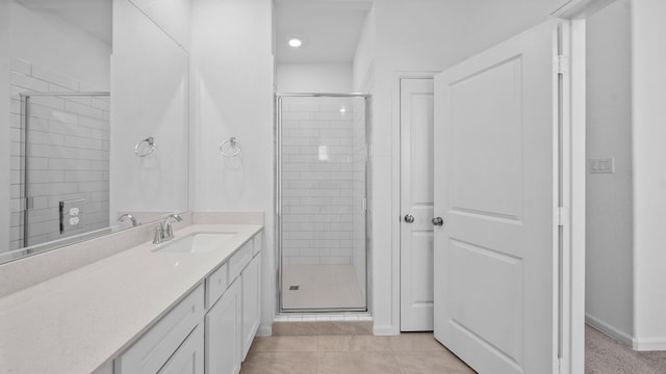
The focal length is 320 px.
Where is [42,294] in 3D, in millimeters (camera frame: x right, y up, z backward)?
(-965, -357, -1049)

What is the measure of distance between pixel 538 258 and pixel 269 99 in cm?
206

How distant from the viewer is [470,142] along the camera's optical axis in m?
2.03

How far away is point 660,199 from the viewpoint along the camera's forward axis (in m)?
2.15

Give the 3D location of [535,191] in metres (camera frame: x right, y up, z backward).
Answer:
(1.05, -0.02, -1.64)

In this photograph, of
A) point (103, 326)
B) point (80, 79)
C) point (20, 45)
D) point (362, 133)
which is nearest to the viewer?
point (103, 326)

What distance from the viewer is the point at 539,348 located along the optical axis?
162 cm

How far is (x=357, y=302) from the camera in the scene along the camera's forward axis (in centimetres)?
271

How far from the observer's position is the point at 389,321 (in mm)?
2443

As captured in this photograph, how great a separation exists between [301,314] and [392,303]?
2.46 ft

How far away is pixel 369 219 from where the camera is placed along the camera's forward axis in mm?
2639

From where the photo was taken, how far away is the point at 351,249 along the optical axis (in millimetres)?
2879

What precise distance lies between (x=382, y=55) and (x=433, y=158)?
34.7 inches

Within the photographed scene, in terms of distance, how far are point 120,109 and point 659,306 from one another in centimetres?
356

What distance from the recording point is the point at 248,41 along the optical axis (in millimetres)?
2467

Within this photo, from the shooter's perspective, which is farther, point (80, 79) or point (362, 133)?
point (362, 133)

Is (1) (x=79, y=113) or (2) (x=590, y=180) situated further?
(2) (x=590, y=180)

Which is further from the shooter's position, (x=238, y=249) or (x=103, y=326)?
(x=238, y=249)

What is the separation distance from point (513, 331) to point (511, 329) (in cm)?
1

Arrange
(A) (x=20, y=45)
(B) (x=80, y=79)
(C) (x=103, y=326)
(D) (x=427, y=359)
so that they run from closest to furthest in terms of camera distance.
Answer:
(C) (x=103, y=326) → (A) (x=20, y=45) → (B) (x=80, y=79) → (D) (x=427, y=359)

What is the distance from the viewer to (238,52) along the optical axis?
246 cm

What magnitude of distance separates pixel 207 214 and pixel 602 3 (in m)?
2.63

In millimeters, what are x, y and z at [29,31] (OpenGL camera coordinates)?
(-1094, 561, -1140)
